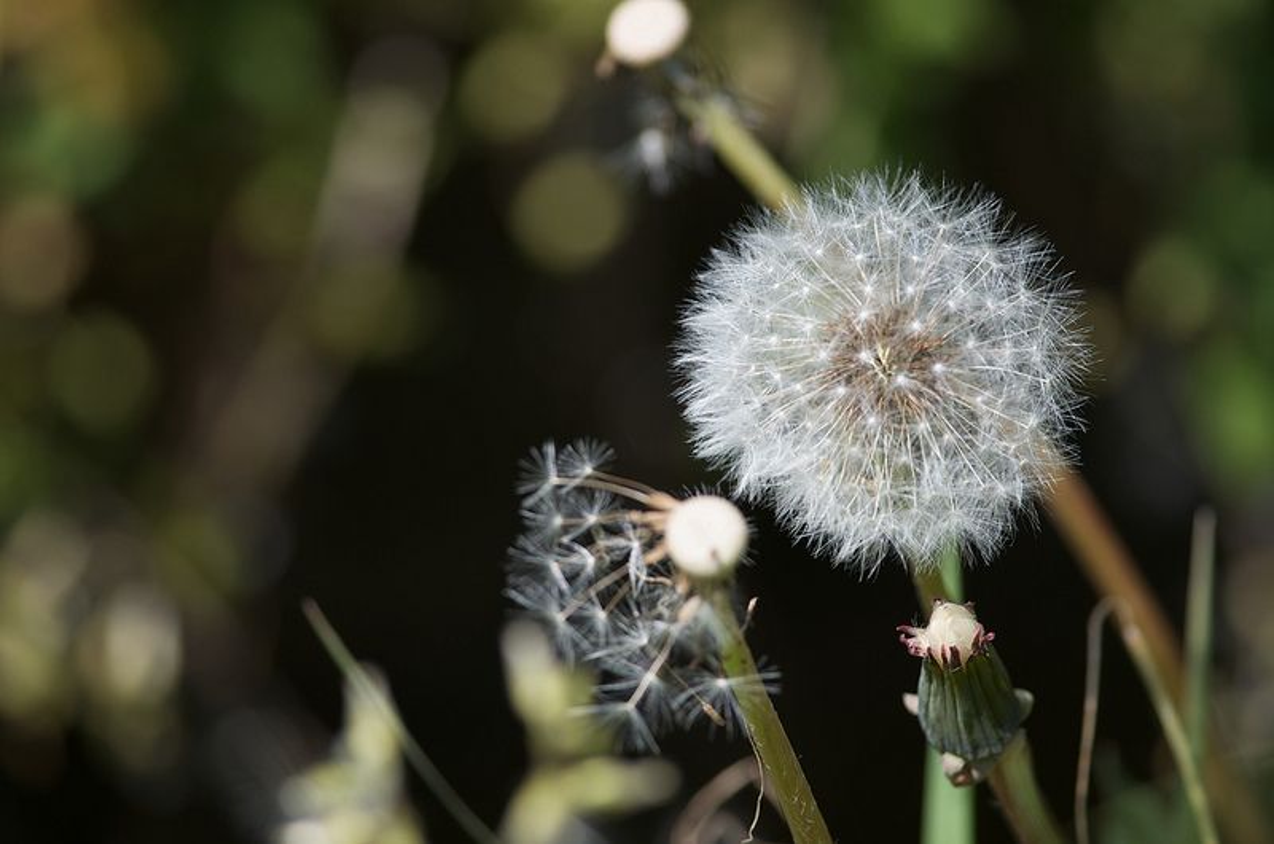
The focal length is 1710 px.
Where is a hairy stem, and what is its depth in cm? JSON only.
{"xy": [741, 150], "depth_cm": 22.0}
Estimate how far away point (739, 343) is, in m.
0.20
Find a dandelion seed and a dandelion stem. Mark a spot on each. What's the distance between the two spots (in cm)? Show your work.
Dandelion seed: at (884, 368), depth ≈ 19.1 cm
Dandelion stem: at (766, 728), depth ≈ 16.9 cm
Offset in the image plane ≈ 3.9 cm
Depth offset = 19.1 − 16.9 = 2.2 cm
Total distance = √(offset in the image plane² + depth offset²) = √(3.9² + 2.2²) = 4.5 cm
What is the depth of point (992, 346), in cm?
19.5
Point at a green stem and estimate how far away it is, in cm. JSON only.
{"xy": [1198, 629], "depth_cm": 20.9}
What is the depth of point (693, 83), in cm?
22.5
